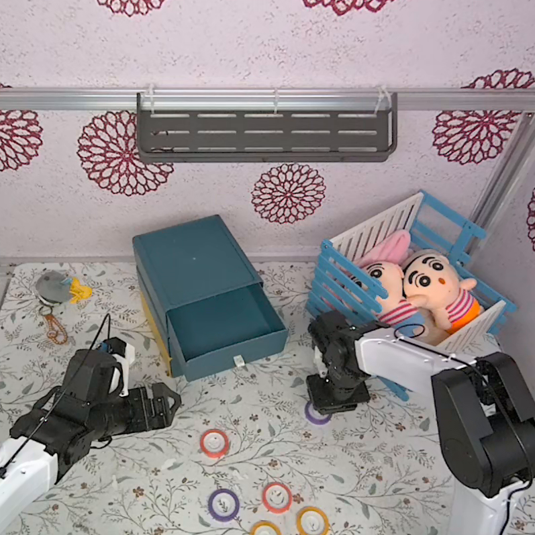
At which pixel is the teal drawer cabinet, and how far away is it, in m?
(207, 304), 0.864 m
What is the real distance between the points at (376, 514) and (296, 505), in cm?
13.8
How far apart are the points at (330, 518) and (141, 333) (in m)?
0.529
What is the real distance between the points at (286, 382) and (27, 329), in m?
0.577
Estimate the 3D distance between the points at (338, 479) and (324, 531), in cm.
9.7
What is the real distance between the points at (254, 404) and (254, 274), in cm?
26.6
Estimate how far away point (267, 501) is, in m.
0.866
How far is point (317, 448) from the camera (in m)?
0.930
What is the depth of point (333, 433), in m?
0.951
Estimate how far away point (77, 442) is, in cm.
60.0
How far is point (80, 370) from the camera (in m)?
0.638
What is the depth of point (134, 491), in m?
0.880
